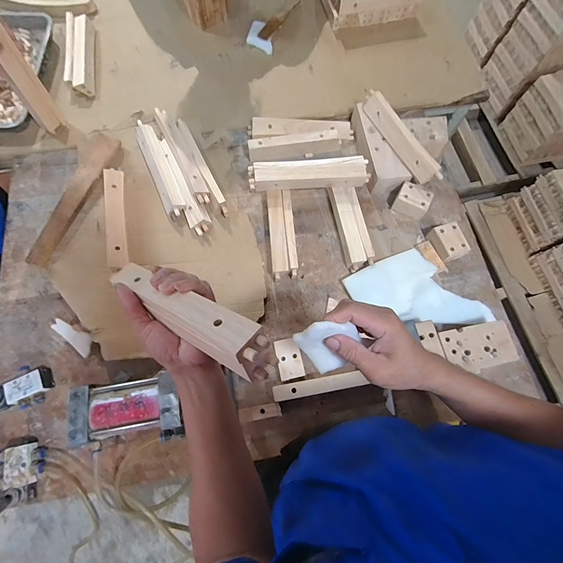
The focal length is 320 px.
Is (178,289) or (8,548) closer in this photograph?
(178,289)

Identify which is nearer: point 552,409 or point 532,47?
point 552,409

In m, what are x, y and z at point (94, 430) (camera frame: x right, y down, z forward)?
(-0.309, 0.246, 0.535)

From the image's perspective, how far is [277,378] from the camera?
0.65 meters

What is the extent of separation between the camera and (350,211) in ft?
2.41

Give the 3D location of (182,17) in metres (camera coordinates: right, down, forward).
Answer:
(-0.305, -0.811, 0.996)

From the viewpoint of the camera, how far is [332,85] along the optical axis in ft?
3.08

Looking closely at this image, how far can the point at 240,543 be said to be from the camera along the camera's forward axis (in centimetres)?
35.6

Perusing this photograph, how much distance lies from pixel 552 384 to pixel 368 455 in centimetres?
144.1

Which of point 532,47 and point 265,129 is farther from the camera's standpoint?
point 532,47

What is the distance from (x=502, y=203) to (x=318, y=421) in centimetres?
153.9

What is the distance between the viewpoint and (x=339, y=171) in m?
0.73

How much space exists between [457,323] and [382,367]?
417 millimetres

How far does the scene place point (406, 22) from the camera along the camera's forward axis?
3.346 ft

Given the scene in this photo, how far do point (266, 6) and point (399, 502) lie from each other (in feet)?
4.23

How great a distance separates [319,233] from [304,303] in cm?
17.7

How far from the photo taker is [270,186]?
2.420 feet

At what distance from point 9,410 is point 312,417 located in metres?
0.58

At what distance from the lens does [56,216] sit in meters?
0.72

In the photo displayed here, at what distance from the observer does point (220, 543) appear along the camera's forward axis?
35.7cm

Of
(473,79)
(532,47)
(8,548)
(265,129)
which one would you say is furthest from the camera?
(532,47)

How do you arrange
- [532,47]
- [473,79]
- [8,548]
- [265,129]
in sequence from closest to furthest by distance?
[265,129]
[473,79]
[8,548]
[532,47]

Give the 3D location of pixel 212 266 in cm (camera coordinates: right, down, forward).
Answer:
(-15.6, -3.4, 73.0)
